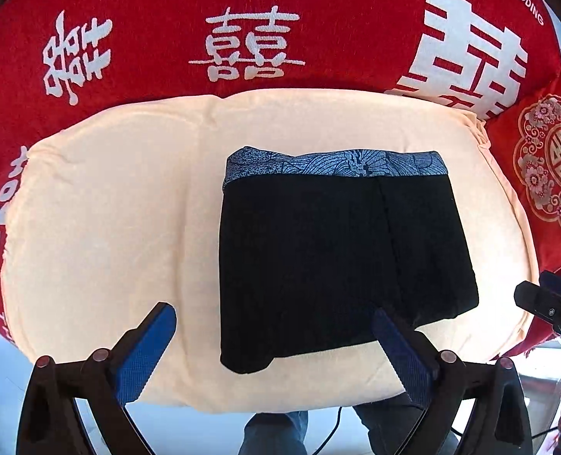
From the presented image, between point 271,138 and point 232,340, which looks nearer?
point 232,340

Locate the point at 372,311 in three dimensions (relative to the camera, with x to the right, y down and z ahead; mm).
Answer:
(83, 74, 191)

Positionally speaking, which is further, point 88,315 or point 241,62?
point 241,62

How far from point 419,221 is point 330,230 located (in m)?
0.099

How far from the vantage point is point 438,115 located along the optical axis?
36.8 cm

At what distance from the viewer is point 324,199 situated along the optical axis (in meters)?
0.220

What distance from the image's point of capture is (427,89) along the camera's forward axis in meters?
0.338

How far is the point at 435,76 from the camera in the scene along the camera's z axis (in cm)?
30.5

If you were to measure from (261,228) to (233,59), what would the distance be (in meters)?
0.298

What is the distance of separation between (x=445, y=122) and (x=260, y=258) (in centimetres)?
45.7

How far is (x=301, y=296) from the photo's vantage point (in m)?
0.196

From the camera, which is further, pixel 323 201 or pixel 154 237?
pixel 154 237

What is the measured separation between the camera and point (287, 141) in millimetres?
339

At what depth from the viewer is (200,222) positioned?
0.301m

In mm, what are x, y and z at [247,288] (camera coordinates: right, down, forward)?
(-28, 52, 199)

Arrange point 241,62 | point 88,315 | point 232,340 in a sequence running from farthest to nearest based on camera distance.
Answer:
point 241,62, point 88,315, point 232,340

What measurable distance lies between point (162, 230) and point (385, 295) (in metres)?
0.278

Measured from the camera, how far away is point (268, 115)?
35.5cm

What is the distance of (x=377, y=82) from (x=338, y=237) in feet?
1.054

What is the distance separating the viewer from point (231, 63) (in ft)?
1.042

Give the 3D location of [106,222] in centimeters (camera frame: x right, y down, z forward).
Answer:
(-25.6, -0.9, 28.4)

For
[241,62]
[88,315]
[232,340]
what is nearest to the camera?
[232,340]

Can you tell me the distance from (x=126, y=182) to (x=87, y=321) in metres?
0.219
